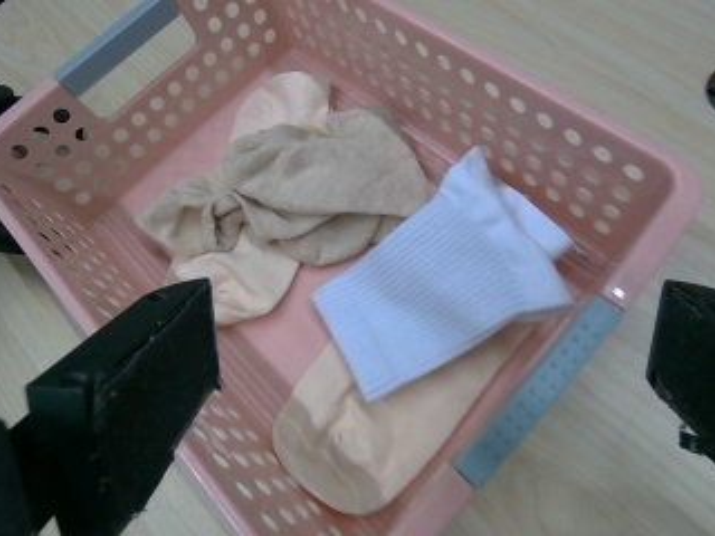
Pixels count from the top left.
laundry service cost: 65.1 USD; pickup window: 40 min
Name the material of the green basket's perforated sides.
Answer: Plastic, but the basket is pink, not green.
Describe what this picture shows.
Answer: A pink plastic basket with holes in its sides sits on a light wood-look surface, holding several white, beige and peach socks, with dark gripper fingers at the photo's edges.
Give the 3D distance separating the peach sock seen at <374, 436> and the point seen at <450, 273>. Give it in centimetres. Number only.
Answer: 8.8
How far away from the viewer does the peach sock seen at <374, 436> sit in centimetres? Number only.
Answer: 23.8
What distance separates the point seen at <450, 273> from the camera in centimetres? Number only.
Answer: 23.4
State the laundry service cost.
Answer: 65.1 USD
